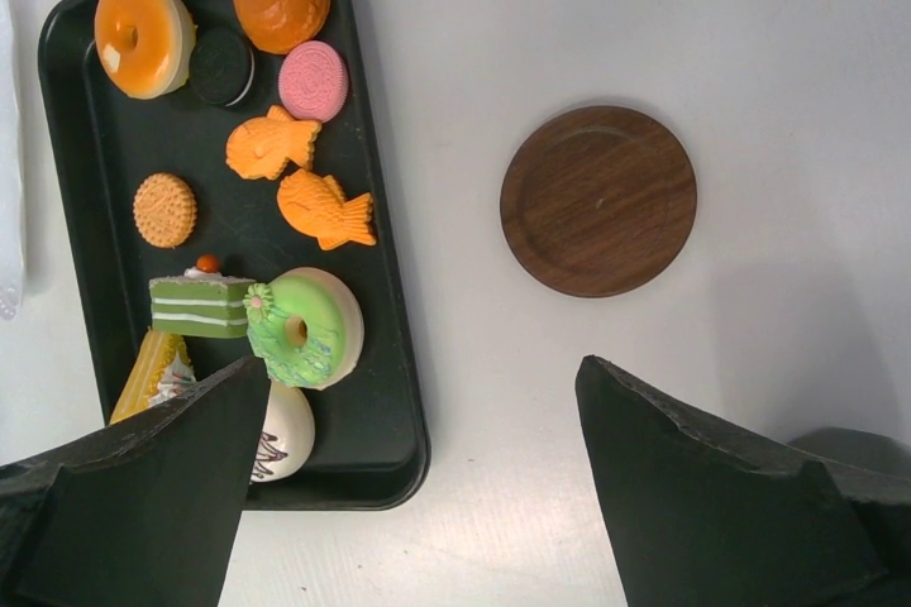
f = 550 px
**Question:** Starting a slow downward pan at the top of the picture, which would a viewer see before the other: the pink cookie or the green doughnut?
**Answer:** the pink cookie

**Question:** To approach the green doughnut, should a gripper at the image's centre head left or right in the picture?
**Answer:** left

